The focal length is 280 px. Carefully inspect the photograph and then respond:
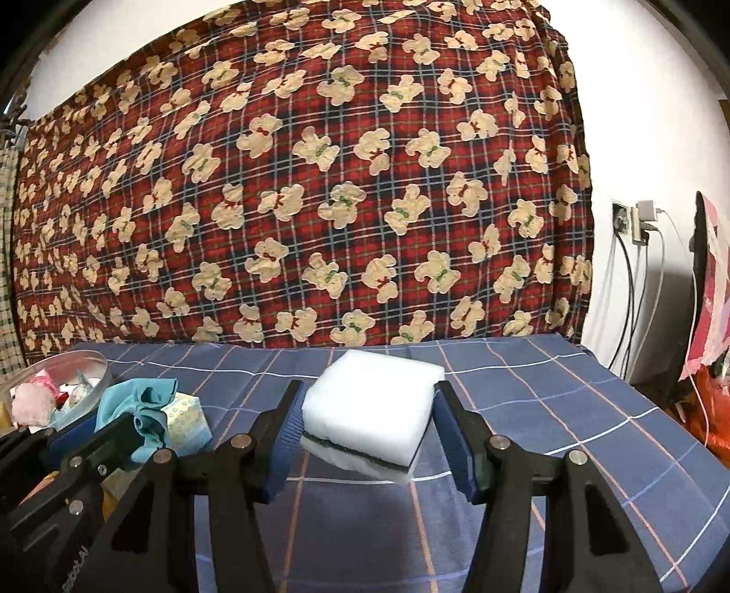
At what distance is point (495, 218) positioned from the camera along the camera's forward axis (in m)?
0.42

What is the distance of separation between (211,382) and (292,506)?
0.25 metres

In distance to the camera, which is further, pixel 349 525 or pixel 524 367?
pixel 524 367

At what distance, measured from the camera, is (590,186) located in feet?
1.22

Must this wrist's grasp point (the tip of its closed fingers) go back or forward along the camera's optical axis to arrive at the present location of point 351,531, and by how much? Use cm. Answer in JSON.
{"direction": "forward", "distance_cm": 2.2}

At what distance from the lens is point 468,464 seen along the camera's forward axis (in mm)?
68

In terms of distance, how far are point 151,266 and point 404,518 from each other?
0.55m

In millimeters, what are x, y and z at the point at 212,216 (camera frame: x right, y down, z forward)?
(-256, -160, 391)

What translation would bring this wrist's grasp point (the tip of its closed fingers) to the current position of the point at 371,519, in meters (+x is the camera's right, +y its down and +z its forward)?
(0.001, 0.110, 0.033)

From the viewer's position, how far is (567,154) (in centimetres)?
36.2

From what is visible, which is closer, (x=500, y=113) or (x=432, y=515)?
(x=432, y=515)

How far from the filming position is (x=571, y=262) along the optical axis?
1.386 feet

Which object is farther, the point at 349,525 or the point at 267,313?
the point at 267,313

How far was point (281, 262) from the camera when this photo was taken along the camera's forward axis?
43.2 centimetres

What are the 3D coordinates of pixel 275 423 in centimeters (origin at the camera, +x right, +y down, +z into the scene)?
(-3.2, 3.7, 8.7)

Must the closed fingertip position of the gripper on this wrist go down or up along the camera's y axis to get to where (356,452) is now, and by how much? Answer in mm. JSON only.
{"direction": "down", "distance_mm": 18}

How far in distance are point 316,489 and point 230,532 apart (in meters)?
0.18

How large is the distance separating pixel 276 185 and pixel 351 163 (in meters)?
0.12

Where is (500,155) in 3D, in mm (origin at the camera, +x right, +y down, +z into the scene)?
(225, -271, 384)

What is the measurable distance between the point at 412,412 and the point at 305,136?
1.414 ft

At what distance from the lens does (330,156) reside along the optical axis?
387 mm

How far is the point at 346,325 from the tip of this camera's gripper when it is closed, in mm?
354

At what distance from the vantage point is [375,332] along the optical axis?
48.7 cm

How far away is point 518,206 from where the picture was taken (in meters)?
0.43

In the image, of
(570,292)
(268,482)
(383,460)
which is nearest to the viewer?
(268,482)

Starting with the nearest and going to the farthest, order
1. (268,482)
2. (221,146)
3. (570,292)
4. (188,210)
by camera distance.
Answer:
(268,482) → (221,146) → (188,210) → (570,292)

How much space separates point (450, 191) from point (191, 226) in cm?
43.8
